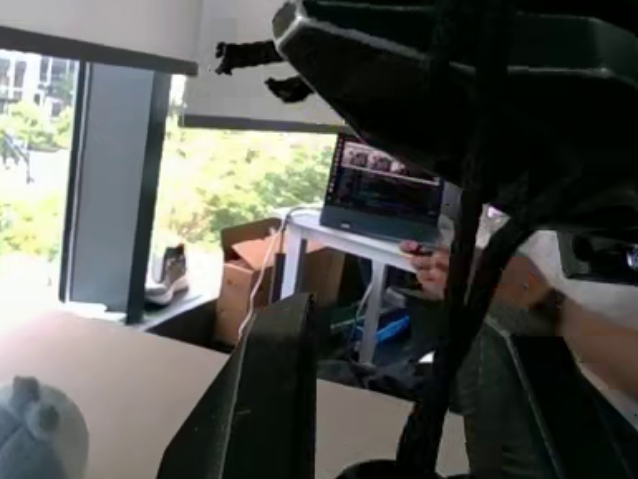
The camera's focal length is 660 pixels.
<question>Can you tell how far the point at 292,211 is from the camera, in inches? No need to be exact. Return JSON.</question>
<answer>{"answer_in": 55}</answer>
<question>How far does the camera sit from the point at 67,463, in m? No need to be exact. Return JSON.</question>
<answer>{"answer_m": 0.35}</answer>
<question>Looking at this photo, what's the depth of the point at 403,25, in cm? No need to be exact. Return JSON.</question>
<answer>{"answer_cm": 8}</answer>
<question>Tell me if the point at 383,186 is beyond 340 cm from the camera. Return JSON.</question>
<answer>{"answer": false}</answer>
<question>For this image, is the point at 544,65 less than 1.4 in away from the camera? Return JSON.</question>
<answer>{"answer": false}</answer>
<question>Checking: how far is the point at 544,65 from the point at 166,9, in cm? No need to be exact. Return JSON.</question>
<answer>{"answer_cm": 109}</answer>
